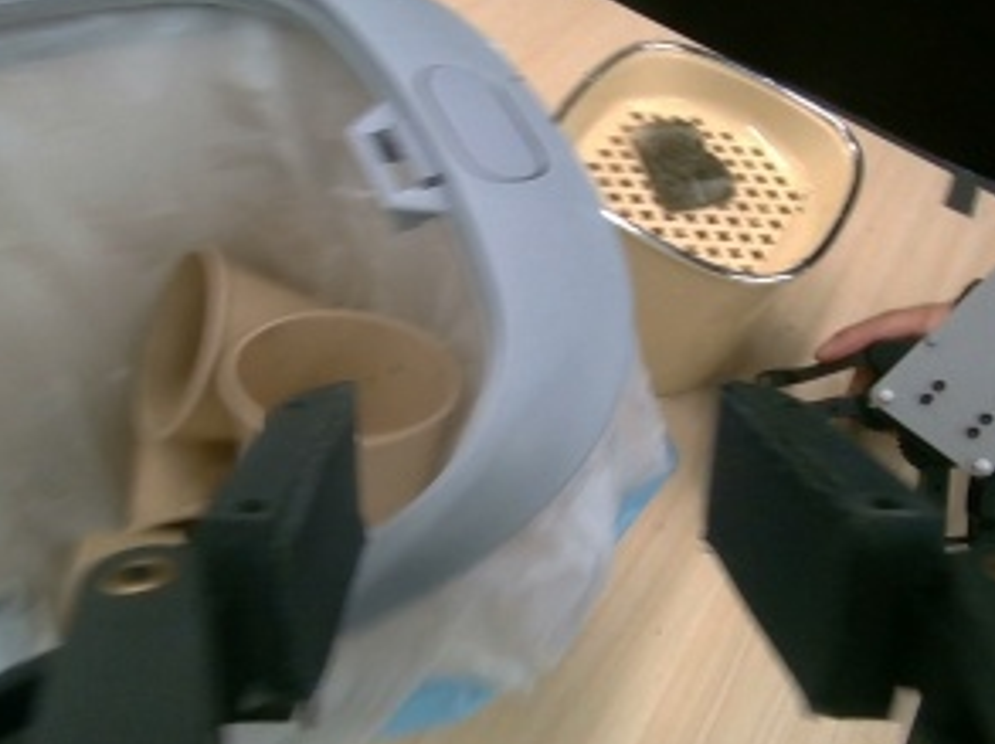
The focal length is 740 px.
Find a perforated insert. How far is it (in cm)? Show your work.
Pixel: (731, 232)
Edges: (596, 130), (788, 226)
Span in the image = sqrt((788 - 596)^2 + (226 - 130)^2) = 215 px
True span ≈ 11.1 cm
Distance = focal length * true span / span in the image = 740 * 11.1 / 215 = 38.2 cm
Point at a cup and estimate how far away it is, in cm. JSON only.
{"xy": [327, 348], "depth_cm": 26.1}
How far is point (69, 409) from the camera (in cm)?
28.8
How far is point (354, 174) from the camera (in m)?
0.245
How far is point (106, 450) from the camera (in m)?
0.309
